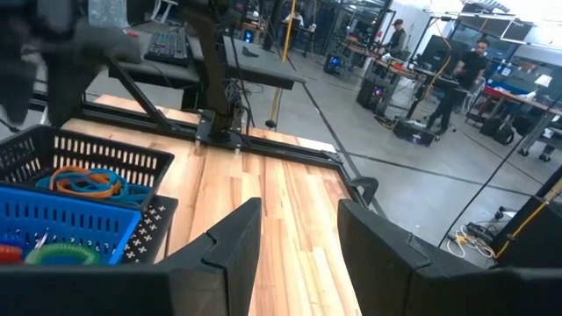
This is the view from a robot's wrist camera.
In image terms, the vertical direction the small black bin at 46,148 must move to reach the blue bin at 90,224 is down.
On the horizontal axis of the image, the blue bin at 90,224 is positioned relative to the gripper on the left.
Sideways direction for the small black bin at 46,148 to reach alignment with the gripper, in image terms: right.
